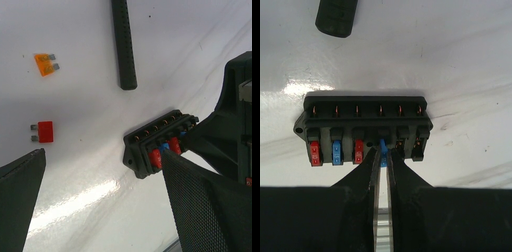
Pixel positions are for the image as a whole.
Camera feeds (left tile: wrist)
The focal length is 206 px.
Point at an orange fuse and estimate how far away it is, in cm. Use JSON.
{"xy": [45, 64], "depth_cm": 18.5}
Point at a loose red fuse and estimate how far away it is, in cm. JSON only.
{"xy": [43, 132], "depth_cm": 18.1}
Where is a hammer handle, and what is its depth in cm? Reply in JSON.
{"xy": [124, 44], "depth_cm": 22.0}
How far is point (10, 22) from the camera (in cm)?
17.2
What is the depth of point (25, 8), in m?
0.179
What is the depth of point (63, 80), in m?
0.195
